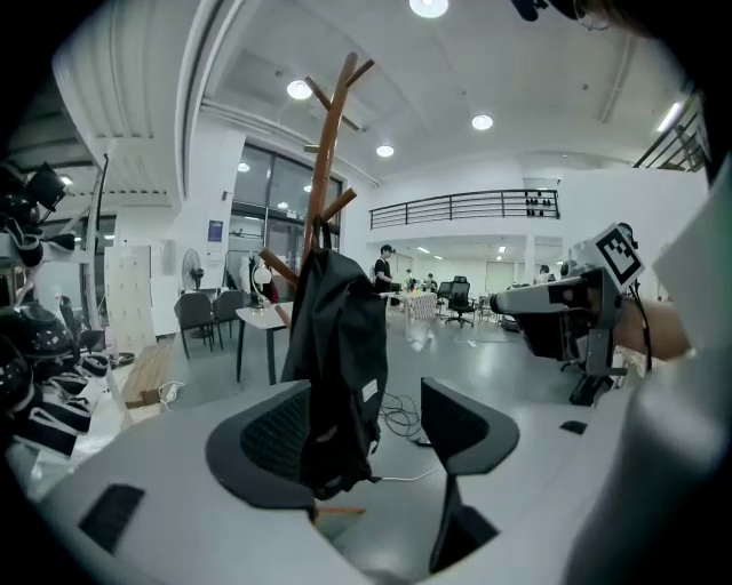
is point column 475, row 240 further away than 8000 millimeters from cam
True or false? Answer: False.
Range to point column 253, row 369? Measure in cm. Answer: 166 centimeters.
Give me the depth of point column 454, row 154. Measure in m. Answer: 4.34 meters.
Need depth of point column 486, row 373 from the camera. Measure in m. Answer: 1.74 meters.
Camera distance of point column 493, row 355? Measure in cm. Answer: 218 centimeters.
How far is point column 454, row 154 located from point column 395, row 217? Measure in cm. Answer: 297 centimeters.
